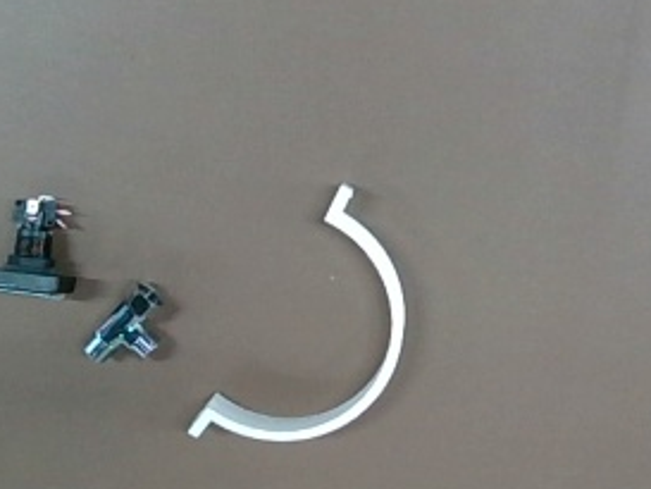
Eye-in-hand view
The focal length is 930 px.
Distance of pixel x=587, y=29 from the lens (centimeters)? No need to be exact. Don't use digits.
fifty-eight centimetres
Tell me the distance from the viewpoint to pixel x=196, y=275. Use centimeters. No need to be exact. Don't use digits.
sixty-three centimetres
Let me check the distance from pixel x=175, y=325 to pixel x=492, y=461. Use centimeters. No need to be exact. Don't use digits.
twenty-three centimetres
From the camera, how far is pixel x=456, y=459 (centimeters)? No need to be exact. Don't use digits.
sixty-two centimetres
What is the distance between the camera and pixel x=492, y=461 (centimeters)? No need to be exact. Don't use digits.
sixty-two centimetres
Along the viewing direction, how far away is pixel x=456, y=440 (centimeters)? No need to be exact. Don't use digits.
sixty-two centimetres
